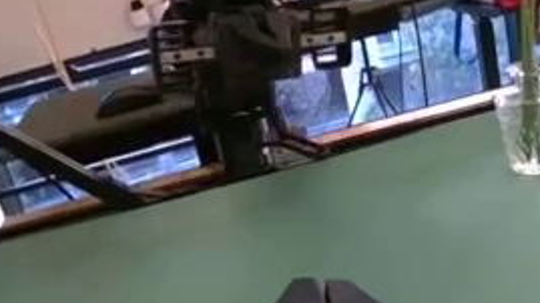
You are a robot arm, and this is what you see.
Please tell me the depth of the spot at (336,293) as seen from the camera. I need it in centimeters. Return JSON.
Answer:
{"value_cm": 9.7}
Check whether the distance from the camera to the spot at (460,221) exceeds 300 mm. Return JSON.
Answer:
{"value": true}
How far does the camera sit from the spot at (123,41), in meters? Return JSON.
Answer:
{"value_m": 3.363}
